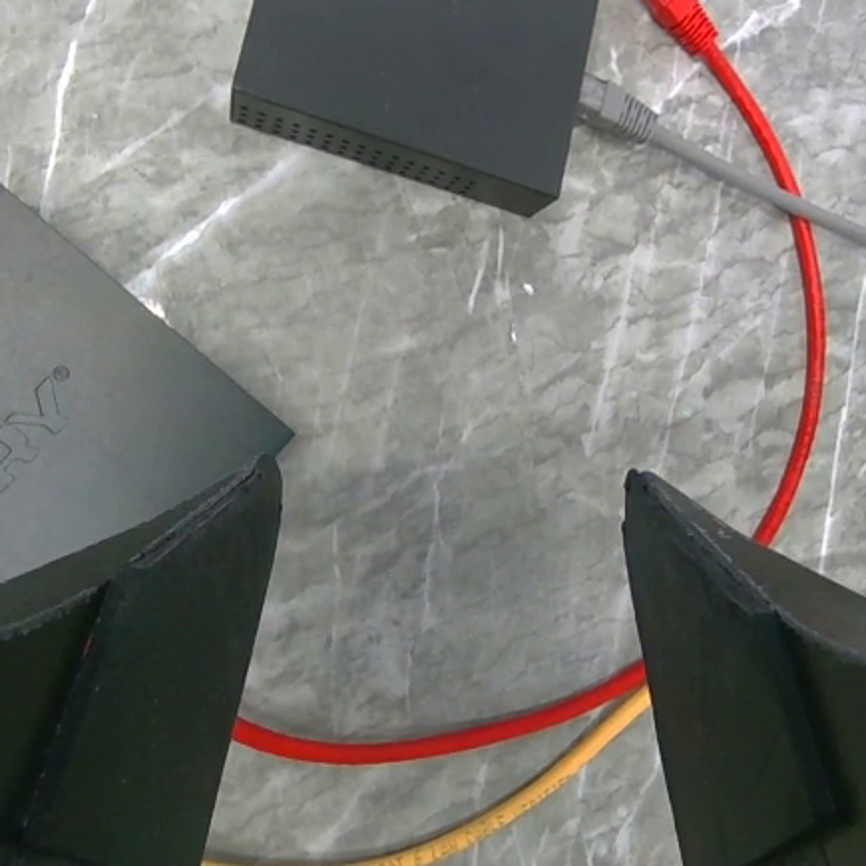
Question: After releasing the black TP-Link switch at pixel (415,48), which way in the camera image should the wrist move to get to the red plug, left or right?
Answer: right

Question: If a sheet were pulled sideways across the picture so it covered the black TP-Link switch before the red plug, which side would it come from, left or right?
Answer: left

